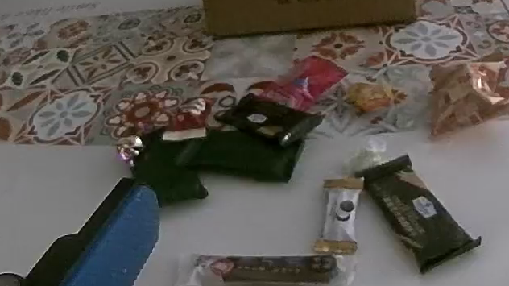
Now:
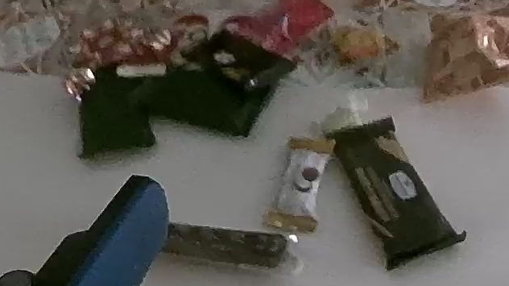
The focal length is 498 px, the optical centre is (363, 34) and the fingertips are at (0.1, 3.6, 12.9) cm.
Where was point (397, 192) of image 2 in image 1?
[420, 213]
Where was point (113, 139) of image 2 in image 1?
[170, 194]
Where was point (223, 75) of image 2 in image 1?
[258, 133]
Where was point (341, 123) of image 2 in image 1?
[366, 163]
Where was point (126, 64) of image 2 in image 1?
[169, 130]
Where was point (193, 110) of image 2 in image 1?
[236, 164]
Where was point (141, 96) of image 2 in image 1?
[188, 156]
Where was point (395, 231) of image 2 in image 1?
[422, 243]
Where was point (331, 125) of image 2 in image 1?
[358, 166]
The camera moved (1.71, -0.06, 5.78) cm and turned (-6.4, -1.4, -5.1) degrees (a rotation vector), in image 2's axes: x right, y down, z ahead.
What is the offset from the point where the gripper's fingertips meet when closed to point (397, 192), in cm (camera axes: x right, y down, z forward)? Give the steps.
Match in image 1: (420, 213)
Lens distortion: too large to triangulate
Estimated depth ≈ 24.5 cm
Right of the camera ≈ 1.7 cm
Down from the camera ≈ 8.1 cm
Offset = (right, down, depth) - fingertips = (1.7, 8.1, 24.5) - (0.1, 3.6, 12.9) = (1.6, 4.5, 11.6) cm
Between the fingers? no
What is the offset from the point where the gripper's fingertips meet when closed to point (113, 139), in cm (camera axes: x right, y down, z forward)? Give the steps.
Match in image 1: (170, 194)
Lens distortion: too large to triangulate
Estimated depth ≈ 27.1 cm
Right of the camera ≈ -15.2 cm
Down from the camera ≈ 6.4 cm
Offset = (right, down, depth) - fingertips = (-15.2, 6.4, 27.1) - (0.1, 3.6, 12.9) = (-15.3, 2.8, 14.2) cm
Between the fingers? no
